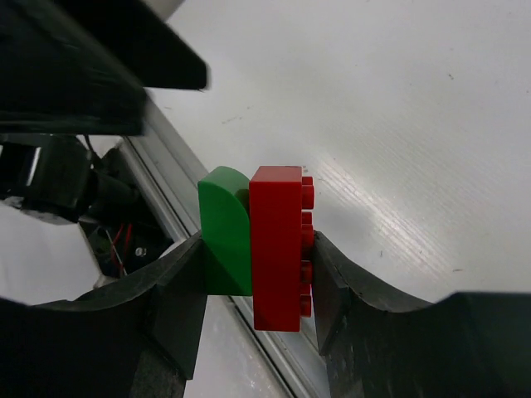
the green lego width across (metres): 0.02
the green lego tip-to-tip length (metres): 0.05
depth of the green lego (metres): 0.12
